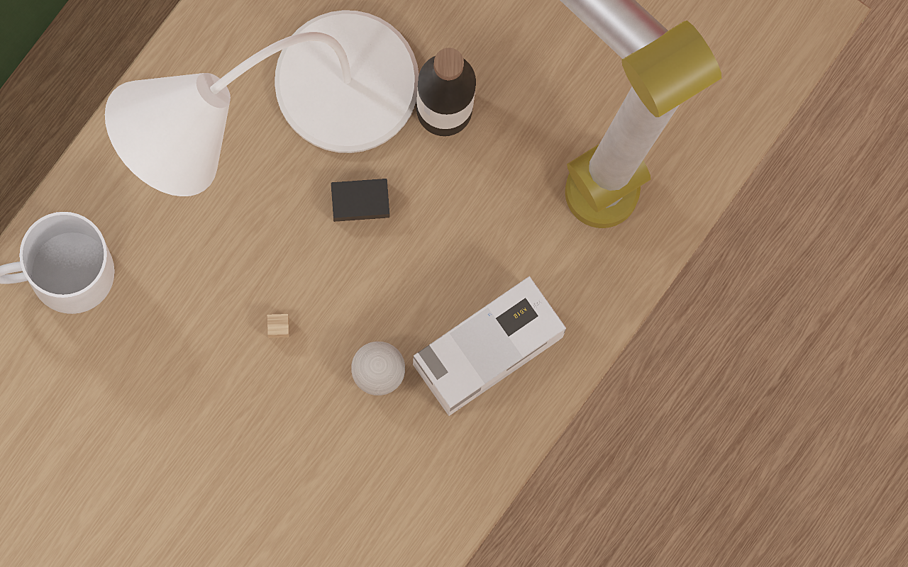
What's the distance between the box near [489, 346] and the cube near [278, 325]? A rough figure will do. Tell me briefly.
Approximately 0.2 m.

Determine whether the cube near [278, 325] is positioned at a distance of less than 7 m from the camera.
yes

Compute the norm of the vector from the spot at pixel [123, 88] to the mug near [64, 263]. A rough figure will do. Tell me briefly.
Just about 0.3 m.

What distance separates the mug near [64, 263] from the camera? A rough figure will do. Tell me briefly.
Roughly 3.8 m from the viewpoint.

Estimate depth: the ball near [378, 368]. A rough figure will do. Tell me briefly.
3.8 m or so.

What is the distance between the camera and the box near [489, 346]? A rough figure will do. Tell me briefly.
Close to 3.8 m.

